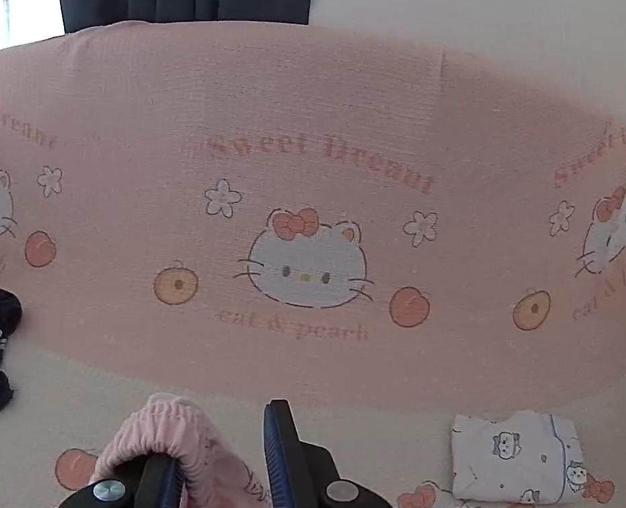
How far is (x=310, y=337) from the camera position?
56.0 cm

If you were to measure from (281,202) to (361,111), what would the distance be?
17.6 centimetres

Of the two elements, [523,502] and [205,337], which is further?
[205,337]

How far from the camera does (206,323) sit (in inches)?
21.53

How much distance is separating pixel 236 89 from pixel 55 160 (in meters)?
0.319

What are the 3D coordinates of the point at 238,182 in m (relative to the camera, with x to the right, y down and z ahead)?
(-0.103, -0.103, 0.579)

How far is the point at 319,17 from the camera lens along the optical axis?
576mm

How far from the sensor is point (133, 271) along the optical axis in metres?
0.580

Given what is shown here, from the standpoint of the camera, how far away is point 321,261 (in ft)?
1.976

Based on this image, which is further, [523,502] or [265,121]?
[265,121]

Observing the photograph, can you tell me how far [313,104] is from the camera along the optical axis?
55.5 centimetres

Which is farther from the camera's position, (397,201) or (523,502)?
(397,201)

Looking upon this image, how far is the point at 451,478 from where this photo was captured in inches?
15.86

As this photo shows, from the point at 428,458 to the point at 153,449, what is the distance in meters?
0.427

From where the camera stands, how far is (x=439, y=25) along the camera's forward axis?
1.847 feet

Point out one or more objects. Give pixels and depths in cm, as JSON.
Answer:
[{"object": "folded white printed garment", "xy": [515, 457], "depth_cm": 40.1}, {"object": "sofa", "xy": [360, 393], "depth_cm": 49.6}]

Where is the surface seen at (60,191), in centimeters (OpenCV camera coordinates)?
(-40.4, -11.5, 58.0)

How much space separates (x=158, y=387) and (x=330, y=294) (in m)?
0.276
